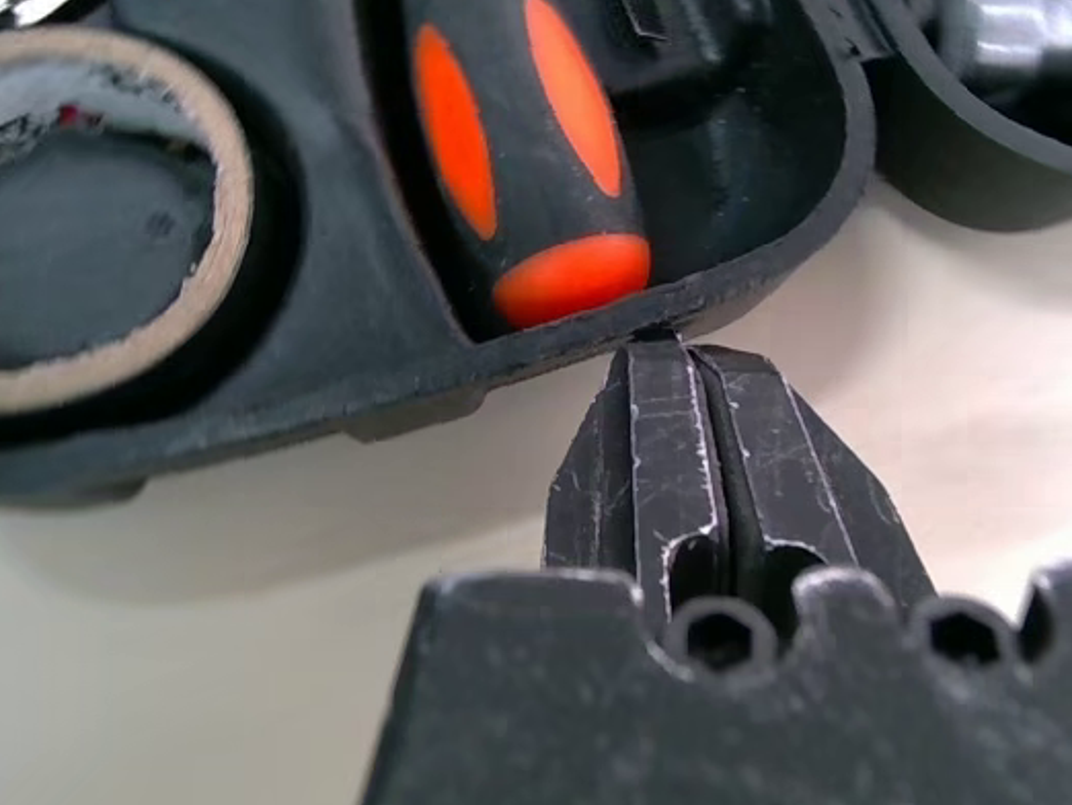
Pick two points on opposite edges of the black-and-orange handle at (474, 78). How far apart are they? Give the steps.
Physical size ≈ 2.5 cm
Opposite edges: (417, 95), (581, 48)
Apparent size = √((581 - 417)² + (95 - 48)²) = 171 px
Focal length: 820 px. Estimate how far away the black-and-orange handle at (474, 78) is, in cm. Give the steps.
Distance = focal length × physical size / apparent size = 820 × 2.5 / 171 = 12.0 cm
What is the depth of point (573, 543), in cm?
6.8
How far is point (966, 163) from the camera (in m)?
0.14
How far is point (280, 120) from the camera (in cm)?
11.6
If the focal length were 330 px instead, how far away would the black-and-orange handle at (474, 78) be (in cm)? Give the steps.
Distance = focal length × physical size / apparent size = 330 × 2.5 / 171 = 4.8 cm
